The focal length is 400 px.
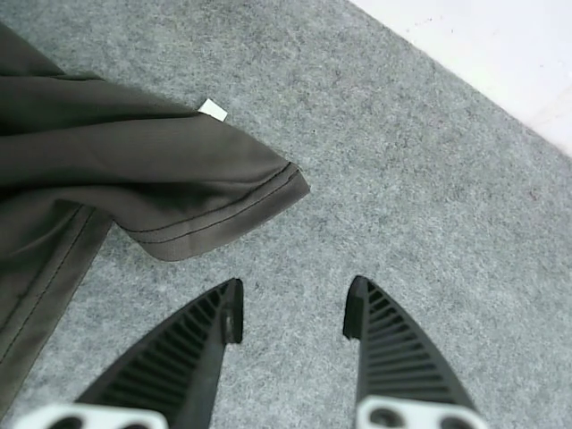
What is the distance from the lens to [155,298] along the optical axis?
199 millimetres

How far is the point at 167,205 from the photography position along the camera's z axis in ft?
0.65

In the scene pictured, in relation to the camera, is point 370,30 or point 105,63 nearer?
point 105,63

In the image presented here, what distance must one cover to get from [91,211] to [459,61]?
0.867ft

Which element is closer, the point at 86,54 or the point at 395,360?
the point at 395,360

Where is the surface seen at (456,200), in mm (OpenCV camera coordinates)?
(115, -10, 283)

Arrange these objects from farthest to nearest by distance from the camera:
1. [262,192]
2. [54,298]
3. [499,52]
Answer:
1. [499,52]
2. [262,192]
3. [54,298]

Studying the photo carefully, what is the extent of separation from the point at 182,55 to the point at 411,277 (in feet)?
0.63

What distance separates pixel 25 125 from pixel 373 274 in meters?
0.20

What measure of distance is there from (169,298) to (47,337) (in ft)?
0.17

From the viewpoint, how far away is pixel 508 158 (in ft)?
1.02

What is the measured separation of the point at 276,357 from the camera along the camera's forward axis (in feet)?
0.70

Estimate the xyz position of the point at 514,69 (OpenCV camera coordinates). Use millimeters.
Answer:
(157, -103, 286)

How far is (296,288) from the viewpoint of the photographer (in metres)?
0.23

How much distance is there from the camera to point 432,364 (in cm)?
8.9

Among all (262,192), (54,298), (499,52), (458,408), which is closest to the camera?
(458,408)

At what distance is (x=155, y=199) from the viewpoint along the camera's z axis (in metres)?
0.20

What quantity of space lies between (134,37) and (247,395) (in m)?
0.20

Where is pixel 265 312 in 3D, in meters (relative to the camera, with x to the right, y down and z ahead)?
(-0.014, 0.053, 0.218)

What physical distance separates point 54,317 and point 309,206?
0.14 metres

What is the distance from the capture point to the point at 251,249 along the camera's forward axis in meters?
0.22

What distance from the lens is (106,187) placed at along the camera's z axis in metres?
0.19

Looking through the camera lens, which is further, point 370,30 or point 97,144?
point 370,30
